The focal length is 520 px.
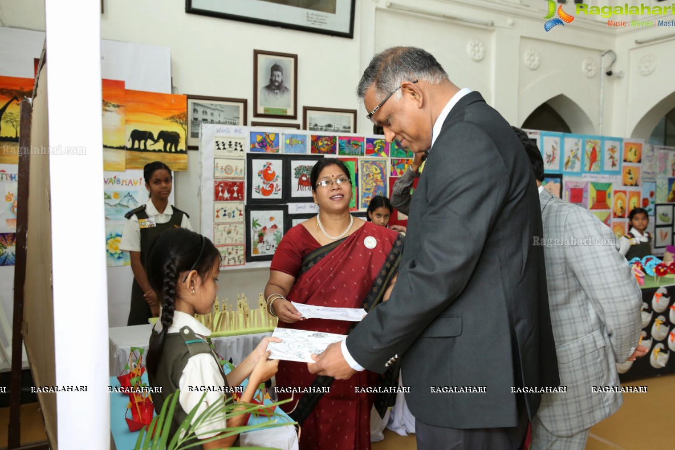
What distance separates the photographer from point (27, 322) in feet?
5.92

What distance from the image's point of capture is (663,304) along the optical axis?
428cm

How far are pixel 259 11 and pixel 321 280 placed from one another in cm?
341

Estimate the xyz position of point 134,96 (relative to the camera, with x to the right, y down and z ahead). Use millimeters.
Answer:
(-1724, -1093, 4385)

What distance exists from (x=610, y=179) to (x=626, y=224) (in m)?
0.74

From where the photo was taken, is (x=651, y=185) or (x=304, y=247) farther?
(x=651, y=185)

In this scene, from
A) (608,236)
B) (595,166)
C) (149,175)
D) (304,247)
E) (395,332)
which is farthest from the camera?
(595,166)

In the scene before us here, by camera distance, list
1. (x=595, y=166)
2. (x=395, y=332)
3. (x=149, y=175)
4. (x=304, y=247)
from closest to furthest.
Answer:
(x=395, y=332) < (x=304, y=247) < (x=149, y=175) < (x=595, y=166)

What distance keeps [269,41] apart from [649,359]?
4.53 meters

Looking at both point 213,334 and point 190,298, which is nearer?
point 190,298

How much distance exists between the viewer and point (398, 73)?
1522 mm

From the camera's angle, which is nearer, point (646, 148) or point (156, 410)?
point (156, 410)

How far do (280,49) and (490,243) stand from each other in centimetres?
433

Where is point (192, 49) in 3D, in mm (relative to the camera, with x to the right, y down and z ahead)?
(-1333, -1614, 4767)

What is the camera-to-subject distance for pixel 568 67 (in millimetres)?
7083

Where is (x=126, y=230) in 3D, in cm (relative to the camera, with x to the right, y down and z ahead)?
(-163, 4, 398)

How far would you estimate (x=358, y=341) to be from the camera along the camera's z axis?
147 cm

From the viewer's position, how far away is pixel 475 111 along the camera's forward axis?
4.56 feet

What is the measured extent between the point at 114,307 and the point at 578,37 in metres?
6.74

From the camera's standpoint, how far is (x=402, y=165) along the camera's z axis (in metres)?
5.57

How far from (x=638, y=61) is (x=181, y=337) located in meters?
7.79

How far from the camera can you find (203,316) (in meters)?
3.12

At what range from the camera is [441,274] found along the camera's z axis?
132 centimetres
